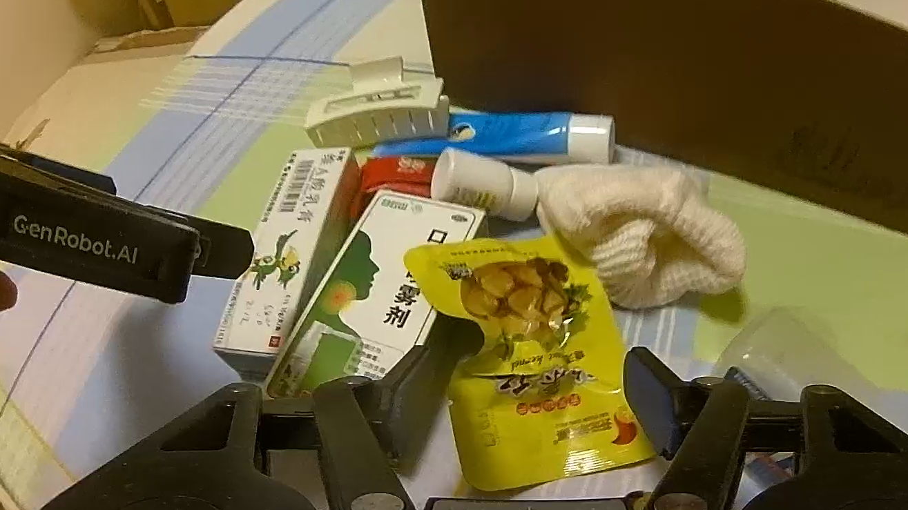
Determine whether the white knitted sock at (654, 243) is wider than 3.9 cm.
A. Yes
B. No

A

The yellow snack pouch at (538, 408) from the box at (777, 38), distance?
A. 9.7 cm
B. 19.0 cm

B

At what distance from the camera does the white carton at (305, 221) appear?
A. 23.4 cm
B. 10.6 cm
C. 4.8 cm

A

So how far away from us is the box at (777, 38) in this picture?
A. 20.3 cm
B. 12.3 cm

A

